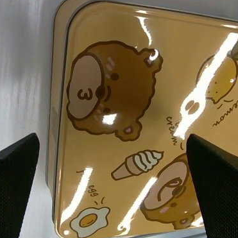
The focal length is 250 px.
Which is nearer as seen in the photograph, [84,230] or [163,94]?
[163,94]

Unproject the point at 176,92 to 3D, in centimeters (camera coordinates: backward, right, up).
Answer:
(-15.6, 3.6, 1.6)

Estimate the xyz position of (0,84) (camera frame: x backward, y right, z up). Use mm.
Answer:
(-178, -84, 25)

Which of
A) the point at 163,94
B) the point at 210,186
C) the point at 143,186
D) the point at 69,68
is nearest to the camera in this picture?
the point at 210,186

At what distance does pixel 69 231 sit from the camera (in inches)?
7.65

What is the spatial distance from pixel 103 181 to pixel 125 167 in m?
0.019

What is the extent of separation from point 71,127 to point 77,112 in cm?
1.1

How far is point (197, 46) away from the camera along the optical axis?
0.148 metres

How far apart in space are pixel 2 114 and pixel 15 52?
0.048m

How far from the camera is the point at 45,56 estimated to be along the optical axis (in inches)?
7.13

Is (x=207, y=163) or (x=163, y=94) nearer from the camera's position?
(x=207, y=163)

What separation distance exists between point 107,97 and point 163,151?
0.192 feet

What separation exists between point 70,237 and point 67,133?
0.314 ft

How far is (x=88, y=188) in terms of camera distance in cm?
17.6

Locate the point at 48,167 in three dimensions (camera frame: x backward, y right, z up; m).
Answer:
(-0.211, -0.059, -0.040)

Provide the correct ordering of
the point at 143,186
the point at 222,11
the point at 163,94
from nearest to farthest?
the point at 163,94 < the point at 143,186 < the point at 222,11

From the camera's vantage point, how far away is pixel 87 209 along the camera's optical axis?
0.611 feet

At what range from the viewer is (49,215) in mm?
259

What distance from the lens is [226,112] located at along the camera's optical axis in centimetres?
17.2

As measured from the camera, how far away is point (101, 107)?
0.149 m

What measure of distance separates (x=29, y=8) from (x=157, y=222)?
0.191 meters

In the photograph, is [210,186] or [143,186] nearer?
[210,186]

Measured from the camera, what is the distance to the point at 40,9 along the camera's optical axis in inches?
6.49
